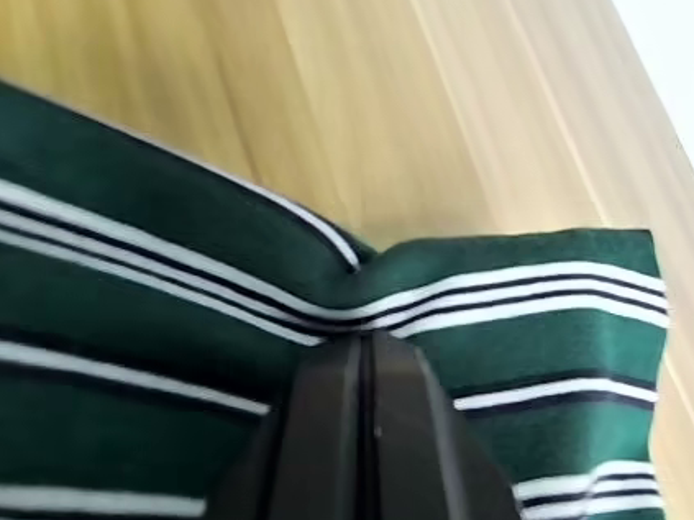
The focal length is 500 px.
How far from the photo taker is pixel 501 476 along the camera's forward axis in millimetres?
63

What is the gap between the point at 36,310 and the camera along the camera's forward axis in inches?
3.43

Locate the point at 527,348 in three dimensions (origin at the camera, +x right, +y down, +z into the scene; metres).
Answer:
(0.042, 0.021, 0.117)

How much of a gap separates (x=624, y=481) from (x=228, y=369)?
0.314ft

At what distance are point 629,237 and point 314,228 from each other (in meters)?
0.082

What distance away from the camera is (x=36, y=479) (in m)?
0.084

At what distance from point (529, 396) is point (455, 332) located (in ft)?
0.070

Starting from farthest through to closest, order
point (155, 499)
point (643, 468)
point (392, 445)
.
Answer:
point (643, 468) → point (155, 499) → point (392, 445)

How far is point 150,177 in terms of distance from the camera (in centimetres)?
9.3

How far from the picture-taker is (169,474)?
0.286ft

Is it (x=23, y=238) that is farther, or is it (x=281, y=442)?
(x=23, y=238)

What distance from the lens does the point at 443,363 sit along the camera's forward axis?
0.114 metres

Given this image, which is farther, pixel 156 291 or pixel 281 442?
pixel 156 291

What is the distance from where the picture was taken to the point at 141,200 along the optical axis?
91 mm

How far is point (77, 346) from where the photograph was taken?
0.284 feet

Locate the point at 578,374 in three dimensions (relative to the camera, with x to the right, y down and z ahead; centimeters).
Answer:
(5.3, 2.7, 11.6)

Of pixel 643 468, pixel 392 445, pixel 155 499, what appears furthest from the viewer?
pixel 643 468

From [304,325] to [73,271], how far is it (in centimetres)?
4.5

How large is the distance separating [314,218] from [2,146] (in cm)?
6.2

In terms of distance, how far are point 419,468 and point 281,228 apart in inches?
2.24

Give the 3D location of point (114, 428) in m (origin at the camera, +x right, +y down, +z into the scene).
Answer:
(-0.043, 0.031, 0.086)

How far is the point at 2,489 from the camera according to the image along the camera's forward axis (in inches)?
3.23
